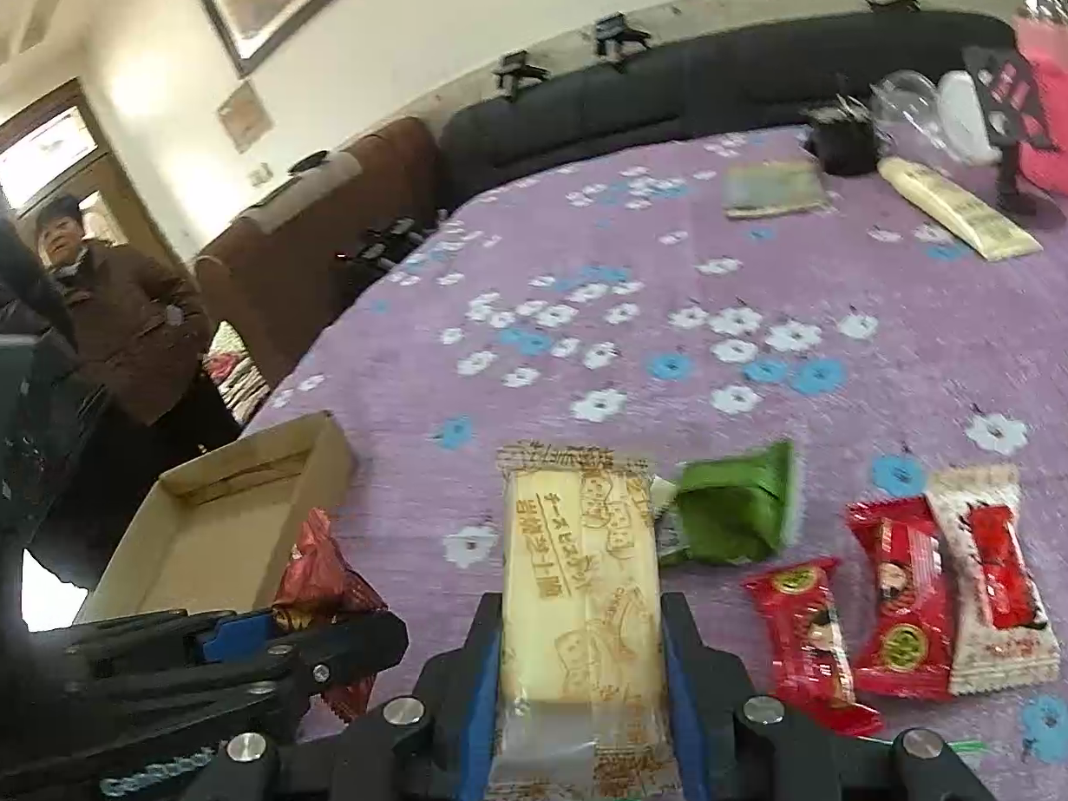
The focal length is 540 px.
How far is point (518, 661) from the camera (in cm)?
10.0
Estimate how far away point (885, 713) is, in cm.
12.5
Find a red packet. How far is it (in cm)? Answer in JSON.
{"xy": [906, 659], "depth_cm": 12.4}
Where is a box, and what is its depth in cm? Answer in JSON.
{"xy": [212, 538], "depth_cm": 31.0}
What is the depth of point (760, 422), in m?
0.22
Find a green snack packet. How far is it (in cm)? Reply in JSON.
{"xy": [737, 510], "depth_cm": 17.0}
